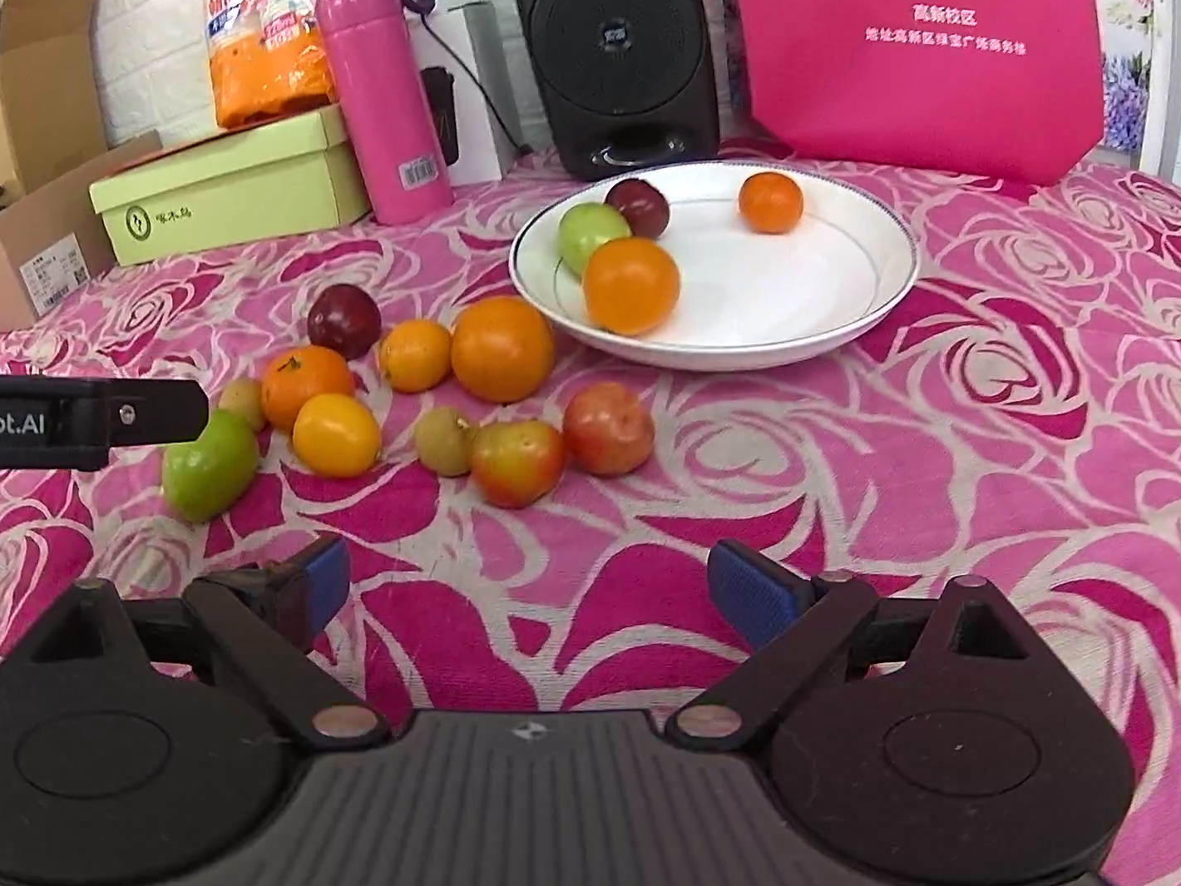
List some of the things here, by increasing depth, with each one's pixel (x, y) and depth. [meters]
1. red tomato: [514, 464], 0.198 m
2. red tomato: [609, 432], 0.200 m
3. green apple: [202, 477], 0.213 m
4. small green fruit: [443, 437], 0.217 m
5. orange fruit: [335, 435], 0.223 m
6. orange fruit: [502, 351], 0.242 m
7. orange fruit: [299, 374], 0.245 m
8. orange fruit: [630, 286], 0.254 m
9. orange fruit: [413, 357], 0.260 m
10. white plate: [748, 300], 0.279 m
11. green apple: [583, 228], 0.300 m
12. orange fruit: [770, 202], 0.312 m
13. light green shoebox: [298, 175], 0.422 m

